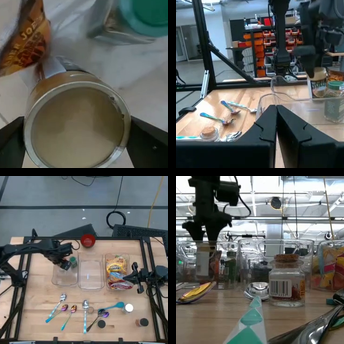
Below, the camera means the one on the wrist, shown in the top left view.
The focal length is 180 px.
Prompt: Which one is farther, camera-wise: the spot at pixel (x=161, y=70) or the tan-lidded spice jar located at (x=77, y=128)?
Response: spot at pixel (x=161, y=70)

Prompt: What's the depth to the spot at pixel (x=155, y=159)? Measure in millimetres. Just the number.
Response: 77

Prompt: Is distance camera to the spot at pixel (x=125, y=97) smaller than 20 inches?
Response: yes

